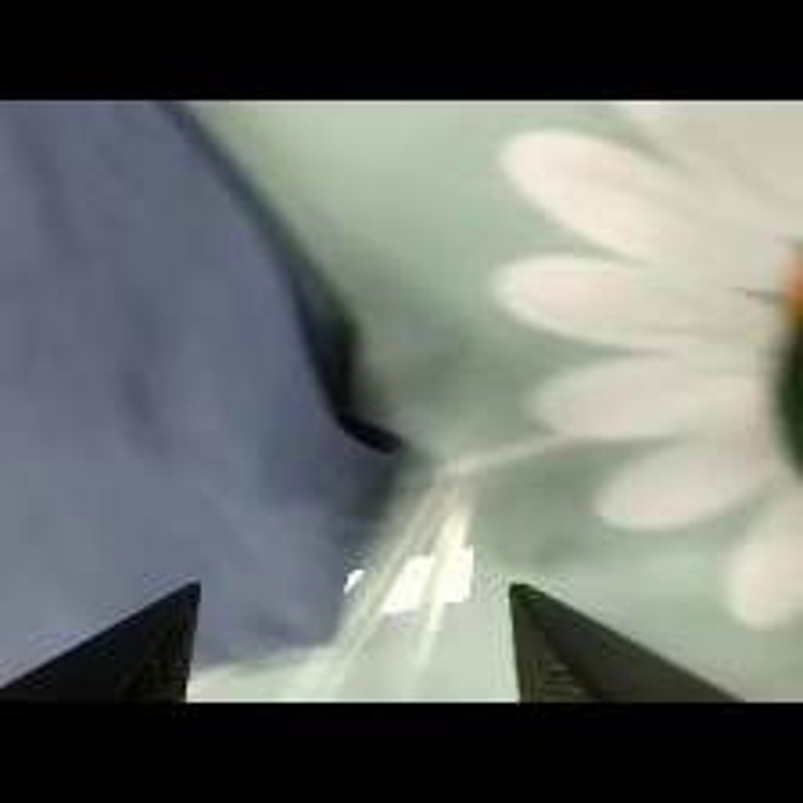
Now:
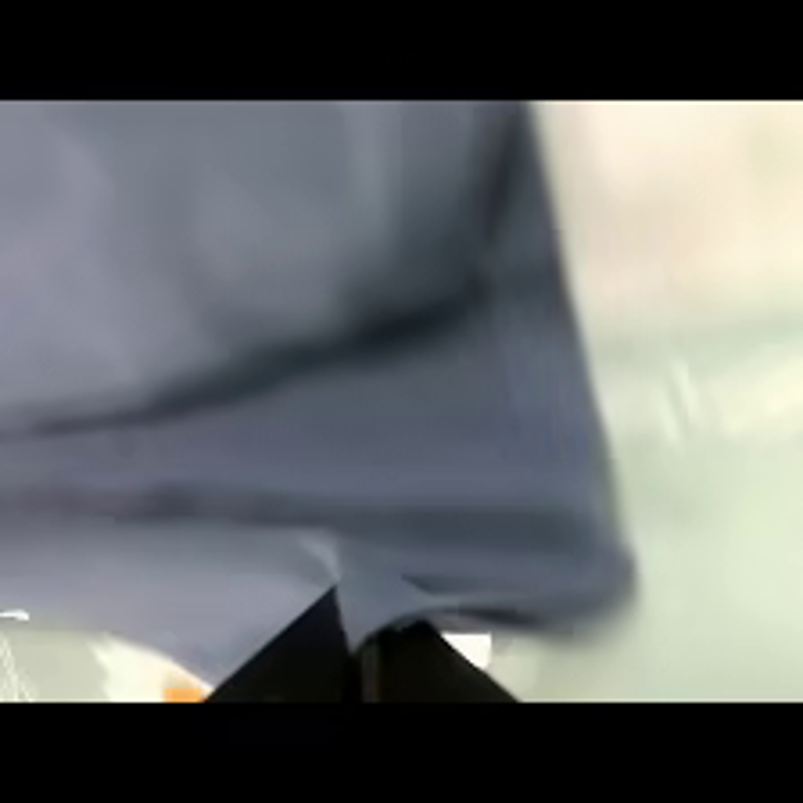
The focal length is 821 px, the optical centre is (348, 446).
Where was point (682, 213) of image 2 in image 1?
out of view
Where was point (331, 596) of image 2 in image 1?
on the gripper
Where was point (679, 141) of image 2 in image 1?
out of view
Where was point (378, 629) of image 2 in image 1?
on the gripper
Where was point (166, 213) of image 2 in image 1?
out of view
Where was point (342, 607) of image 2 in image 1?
on the gripper
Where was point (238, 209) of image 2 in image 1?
out of view
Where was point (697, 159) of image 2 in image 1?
out of view
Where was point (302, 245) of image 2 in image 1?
out of view
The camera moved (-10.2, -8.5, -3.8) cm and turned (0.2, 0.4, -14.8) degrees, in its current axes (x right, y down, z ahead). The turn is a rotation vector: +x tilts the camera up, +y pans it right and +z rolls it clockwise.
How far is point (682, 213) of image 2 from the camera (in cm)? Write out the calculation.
Match in image 1: out of view, so can't triangulate
Estimated depth ~ 16.7 cm
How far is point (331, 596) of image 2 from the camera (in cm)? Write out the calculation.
Match in image 1: it moves with the camera, so can't triangulate
Estimated depth ~ 18.5 cm
